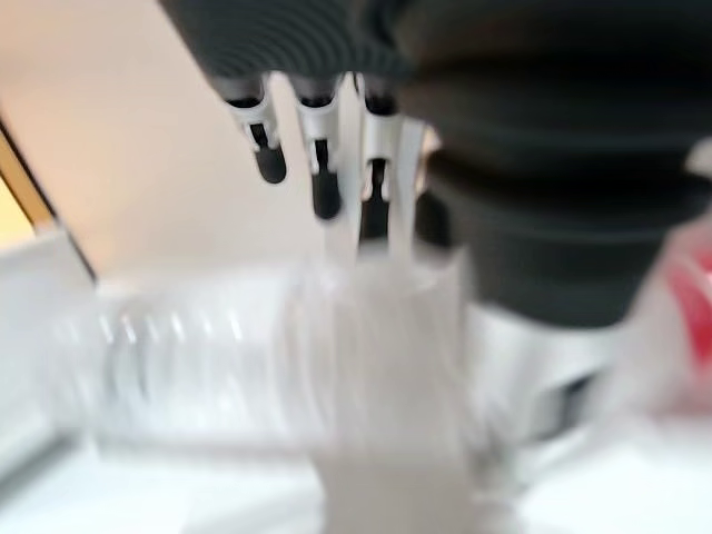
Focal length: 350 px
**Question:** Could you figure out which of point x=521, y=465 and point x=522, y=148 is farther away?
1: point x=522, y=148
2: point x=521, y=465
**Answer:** 2

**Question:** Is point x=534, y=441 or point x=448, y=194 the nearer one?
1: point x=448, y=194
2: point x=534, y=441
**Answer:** 1

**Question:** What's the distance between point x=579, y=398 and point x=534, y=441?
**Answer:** 16 millimeters.

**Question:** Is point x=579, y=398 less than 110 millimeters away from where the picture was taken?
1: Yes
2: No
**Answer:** 1

